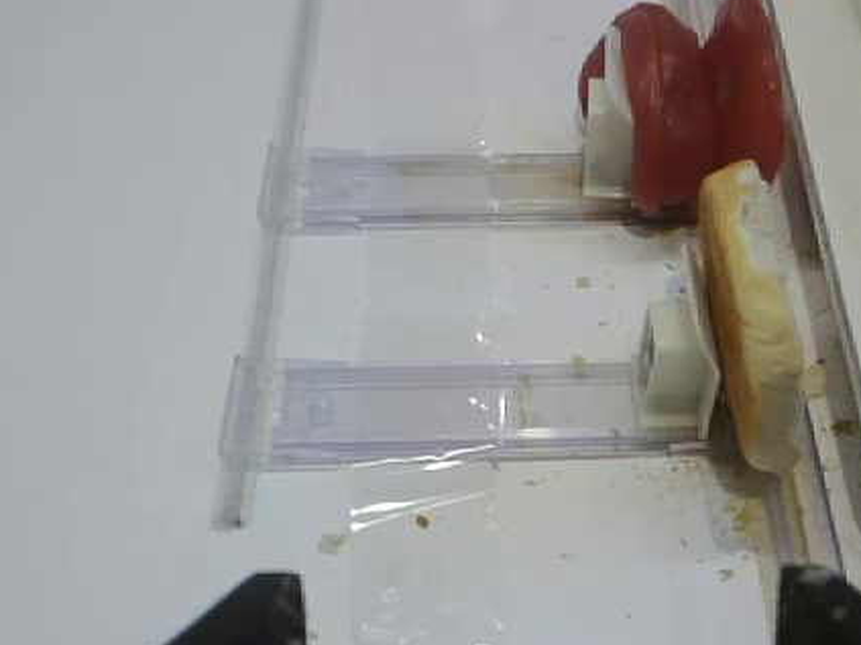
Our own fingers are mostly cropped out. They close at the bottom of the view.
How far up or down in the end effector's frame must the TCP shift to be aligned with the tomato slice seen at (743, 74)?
It's 52 millimeters up.

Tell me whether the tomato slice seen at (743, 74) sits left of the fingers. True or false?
False.

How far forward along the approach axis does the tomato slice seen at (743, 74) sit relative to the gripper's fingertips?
Something like 255 millimeters.

